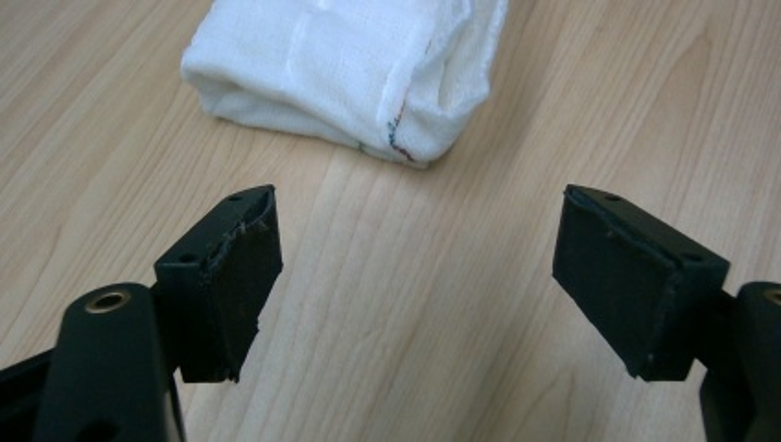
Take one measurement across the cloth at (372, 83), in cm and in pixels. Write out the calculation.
True size ≈ 12.9 cm
Endpoints: (190, 83), (489, 83)
Size in the image = 489 − 190 = 299 px
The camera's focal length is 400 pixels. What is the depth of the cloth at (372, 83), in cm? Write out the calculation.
Distance = focal length × true size / size in the image = 400 × 12.9 / 299 = 17.3 cm
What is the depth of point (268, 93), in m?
0.166
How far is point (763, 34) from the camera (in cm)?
15.6
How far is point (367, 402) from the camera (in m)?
0.136
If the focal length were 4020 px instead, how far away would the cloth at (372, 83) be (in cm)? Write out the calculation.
Distance = focal length × true size / size in the image = 4020 × 12.9 / 299 = 173.4 cm
